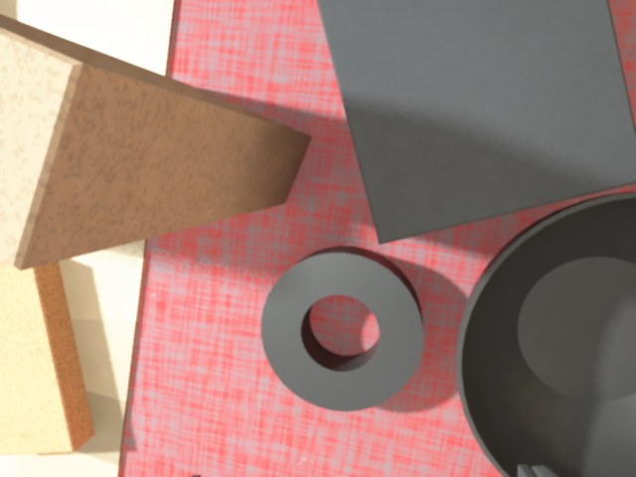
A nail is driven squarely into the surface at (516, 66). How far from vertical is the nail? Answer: 0 deg
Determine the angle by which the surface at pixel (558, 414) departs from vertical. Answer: 52 deg
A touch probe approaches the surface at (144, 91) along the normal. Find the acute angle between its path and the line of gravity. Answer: 90 deg
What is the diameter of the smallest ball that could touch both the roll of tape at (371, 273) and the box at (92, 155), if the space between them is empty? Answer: 2.4 cm
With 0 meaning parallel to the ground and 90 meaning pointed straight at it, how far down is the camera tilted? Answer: 77 deg
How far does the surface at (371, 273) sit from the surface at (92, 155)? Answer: 13.7 cm
